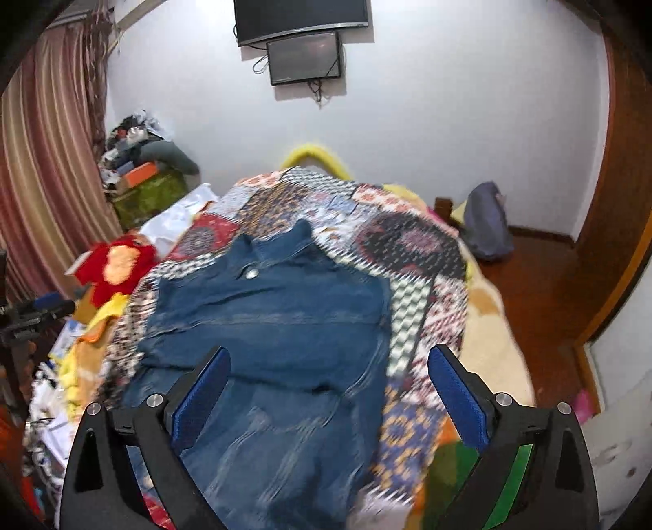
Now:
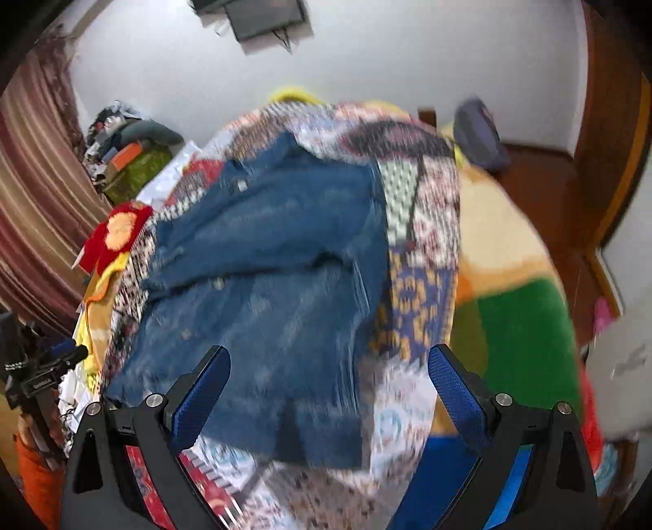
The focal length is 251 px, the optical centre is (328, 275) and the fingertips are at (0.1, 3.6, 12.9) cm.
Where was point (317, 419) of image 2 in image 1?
out of view
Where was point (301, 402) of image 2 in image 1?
out of view
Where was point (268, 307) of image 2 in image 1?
[267, 422]
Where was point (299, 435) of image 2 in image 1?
out of view
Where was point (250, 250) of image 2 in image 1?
[254, 359]
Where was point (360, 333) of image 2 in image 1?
[354, 488]
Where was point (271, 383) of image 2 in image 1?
[272, 509]
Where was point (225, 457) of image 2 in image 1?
out of view
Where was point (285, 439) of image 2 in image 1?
out of view
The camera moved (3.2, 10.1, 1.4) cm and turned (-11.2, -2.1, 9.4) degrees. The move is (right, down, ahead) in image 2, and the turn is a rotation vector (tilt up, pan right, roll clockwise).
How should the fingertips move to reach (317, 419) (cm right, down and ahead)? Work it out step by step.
Same point in image 1: out of view, so can't triangulate
Depth by eye ≈ 14.4 cm
Right of the camera ≈ -0.7 cm
Down from the camera ≈ 9.4 cm
From the fingertips = (right, down, depth) - fingertips = (-0.7, 9.4, 14.4) - (0.1, 3.6, 12.9) = (-0.8, 5.8, 1.5) cm
Between the fingers? no
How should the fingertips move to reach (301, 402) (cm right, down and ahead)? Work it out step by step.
Same point in image 1: out of view, so can't triangulate
Depth by eye ≈ 15.4 cm
Right of the camera ≈ -1.8 cm
Down from the camera ≈ 8.6 cm
From the fingertips = (right, down, depth) - fingertips = (-1.8, 8.6, 15.4) - (0.1, 3.6, 12.9) = (-1.9, 5.0, 2.5) cm
Between the fingers? no
